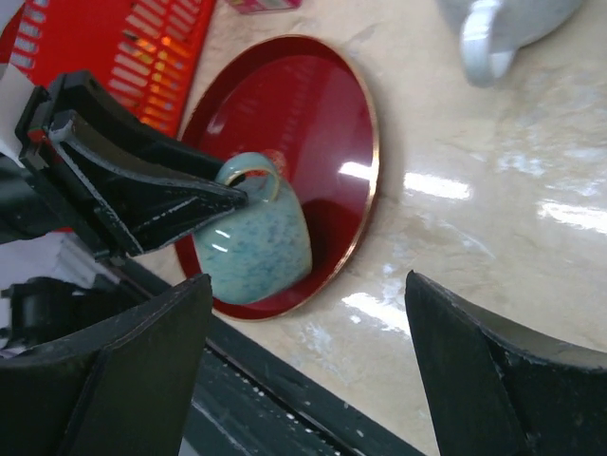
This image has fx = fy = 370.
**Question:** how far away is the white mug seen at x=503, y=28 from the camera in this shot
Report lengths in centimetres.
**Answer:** About 23.0 centimetres

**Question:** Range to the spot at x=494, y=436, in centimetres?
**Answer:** About 7.5 centimetres

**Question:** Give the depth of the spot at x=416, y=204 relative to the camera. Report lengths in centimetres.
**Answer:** About 30.6 centimetres

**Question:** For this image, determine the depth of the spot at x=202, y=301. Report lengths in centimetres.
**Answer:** About 13.4 centimetres

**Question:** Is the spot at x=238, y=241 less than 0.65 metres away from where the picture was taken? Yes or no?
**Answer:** Yes

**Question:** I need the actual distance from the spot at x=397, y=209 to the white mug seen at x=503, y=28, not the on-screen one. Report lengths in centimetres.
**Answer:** About 14.5 centimetres

